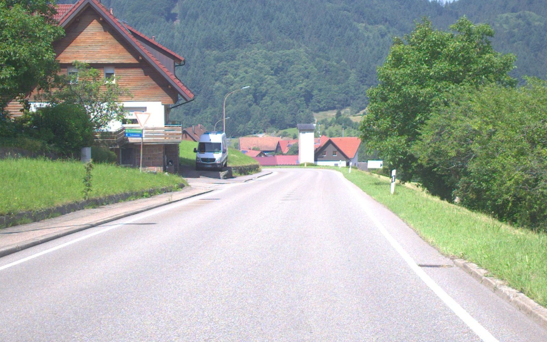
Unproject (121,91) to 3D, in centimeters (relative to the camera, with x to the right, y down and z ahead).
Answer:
(-877, -453, 6764)

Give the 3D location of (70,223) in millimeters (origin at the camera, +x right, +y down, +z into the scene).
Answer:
(-4503, 1167, 26027)

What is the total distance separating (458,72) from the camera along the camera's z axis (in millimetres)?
55868

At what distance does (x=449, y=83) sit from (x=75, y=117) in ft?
62.8

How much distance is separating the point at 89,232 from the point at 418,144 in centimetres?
3987

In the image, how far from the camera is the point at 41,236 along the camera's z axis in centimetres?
2188

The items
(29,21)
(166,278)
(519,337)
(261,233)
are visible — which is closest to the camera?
(519,337)

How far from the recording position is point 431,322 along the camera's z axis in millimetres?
10940

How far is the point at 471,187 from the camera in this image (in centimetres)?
4874

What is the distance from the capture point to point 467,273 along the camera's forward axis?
15671 mm

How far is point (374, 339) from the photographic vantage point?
995 centimetres

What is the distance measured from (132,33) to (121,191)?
39767mm

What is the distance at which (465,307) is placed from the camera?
1213 centimetres

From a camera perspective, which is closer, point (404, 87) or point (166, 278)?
point (166, 278)

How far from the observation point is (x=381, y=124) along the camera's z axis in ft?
188

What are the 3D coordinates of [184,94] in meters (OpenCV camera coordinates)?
(-5.84, -5.03, 77.34)

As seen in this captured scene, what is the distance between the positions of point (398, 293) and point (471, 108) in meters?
36.8

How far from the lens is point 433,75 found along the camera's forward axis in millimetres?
56407

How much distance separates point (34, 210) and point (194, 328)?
16728mm

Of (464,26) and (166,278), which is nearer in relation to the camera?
(166,278)

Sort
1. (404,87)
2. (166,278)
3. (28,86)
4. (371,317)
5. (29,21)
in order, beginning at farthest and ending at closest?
(28,86) → (404,87) → (29,21) → (166,278) → (371,317)

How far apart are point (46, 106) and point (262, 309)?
5434 centimetres

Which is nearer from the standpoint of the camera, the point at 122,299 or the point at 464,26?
the point at 122,299
